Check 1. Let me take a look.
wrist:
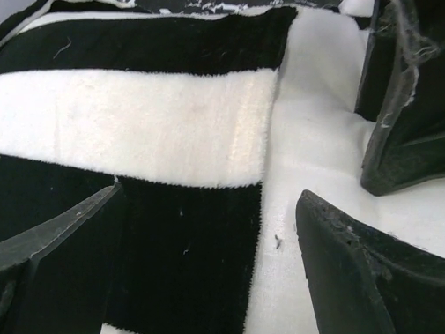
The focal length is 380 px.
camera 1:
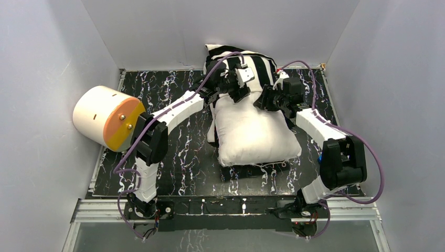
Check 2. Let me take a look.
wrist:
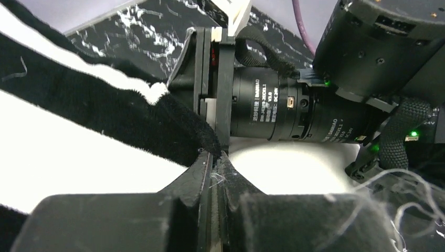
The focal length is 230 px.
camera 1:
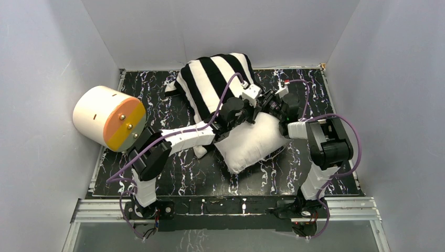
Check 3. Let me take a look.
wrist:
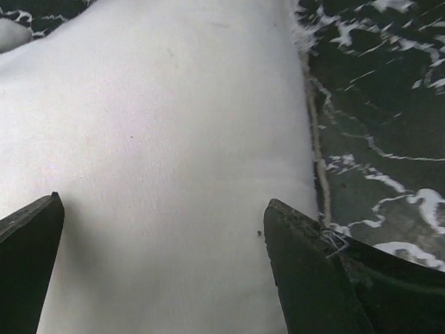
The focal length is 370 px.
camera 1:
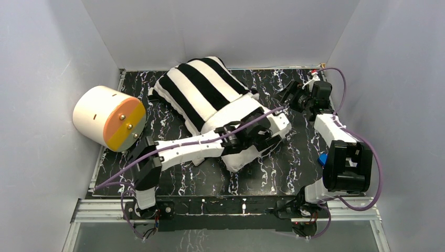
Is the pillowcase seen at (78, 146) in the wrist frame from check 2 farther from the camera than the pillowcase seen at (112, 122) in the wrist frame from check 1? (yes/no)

no

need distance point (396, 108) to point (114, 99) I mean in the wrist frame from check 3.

approx. 22.3 cm

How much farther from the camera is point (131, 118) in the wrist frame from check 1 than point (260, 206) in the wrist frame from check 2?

17.5 cm

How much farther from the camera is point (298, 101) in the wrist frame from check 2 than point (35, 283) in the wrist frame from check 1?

7.6 cm

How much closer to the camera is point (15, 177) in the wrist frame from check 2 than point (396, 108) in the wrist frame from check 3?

17.1 cm

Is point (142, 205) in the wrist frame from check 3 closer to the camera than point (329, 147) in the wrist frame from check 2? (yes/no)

yes

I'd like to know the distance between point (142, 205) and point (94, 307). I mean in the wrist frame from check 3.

approx. 4.7 cm

